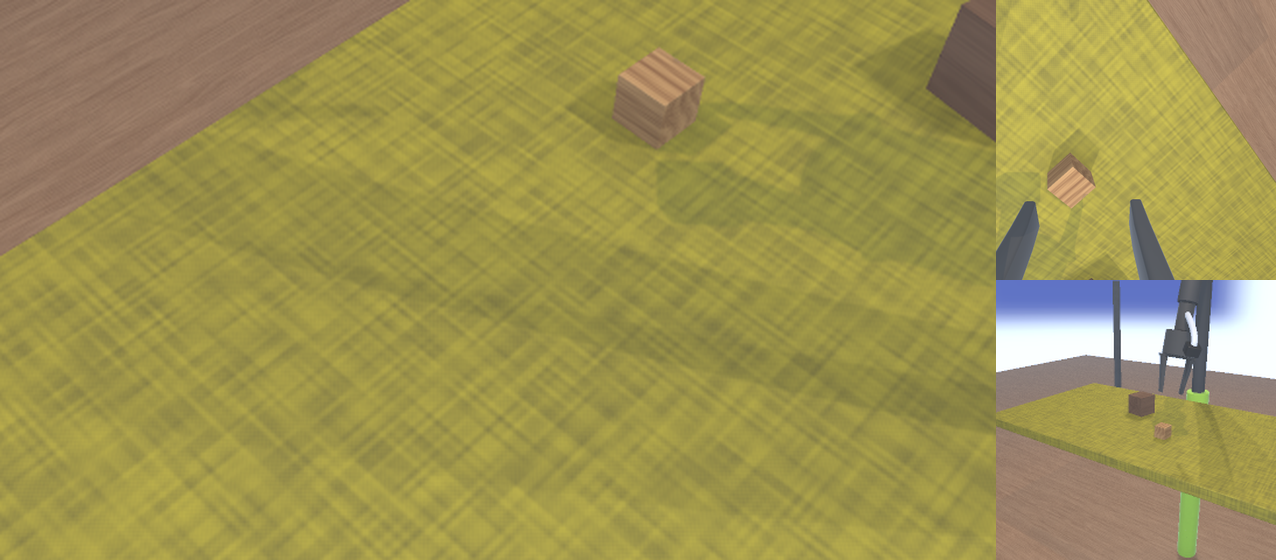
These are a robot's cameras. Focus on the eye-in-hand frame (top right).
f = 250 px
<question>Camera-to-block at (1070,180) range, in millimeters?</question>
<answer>around 245 mm</answer>
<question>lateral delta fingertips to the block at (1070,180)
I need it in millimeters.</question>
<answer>21 mm to the left</answer>
